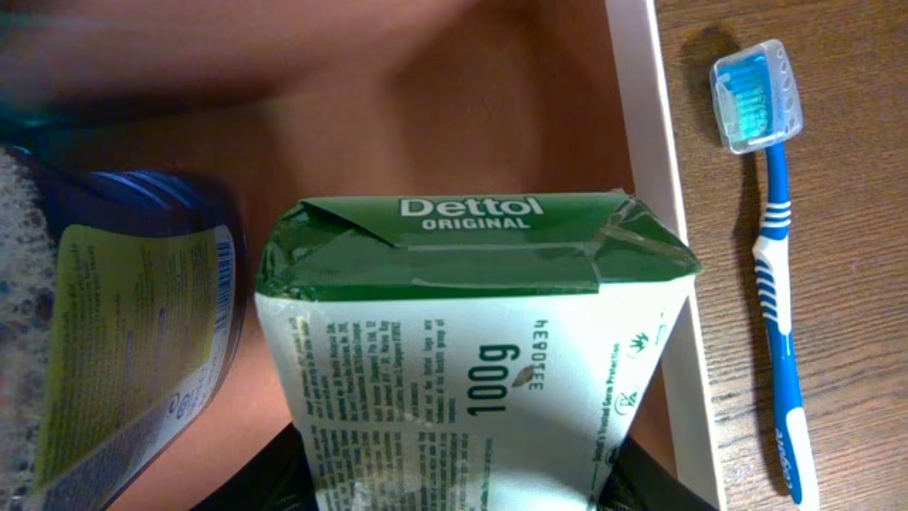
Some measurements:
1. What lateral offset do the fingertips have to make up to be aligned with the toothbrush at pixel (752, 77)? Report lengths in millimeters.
109 mm to the right
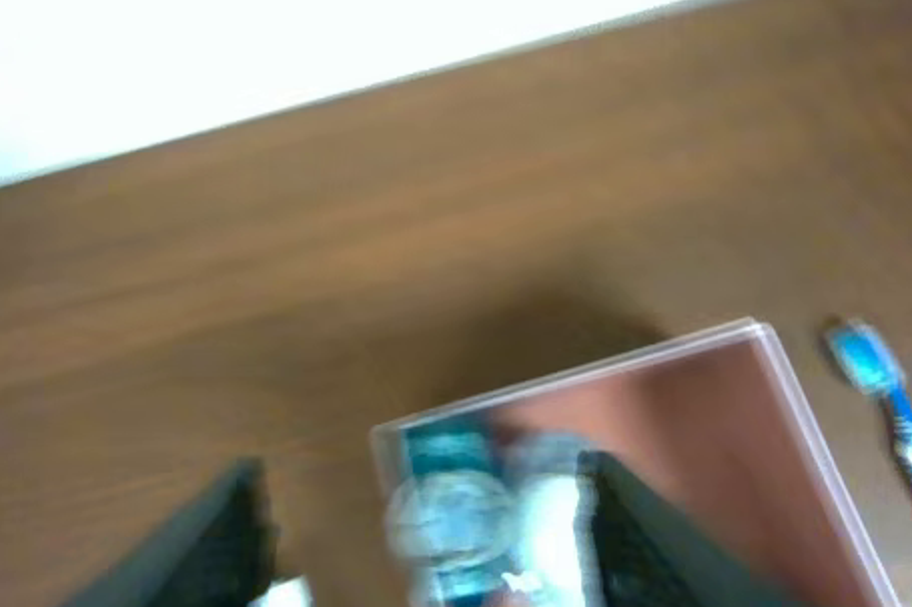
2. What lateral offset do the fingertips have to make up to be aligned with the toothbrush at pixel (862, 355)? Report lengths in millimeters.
260 mm to the right
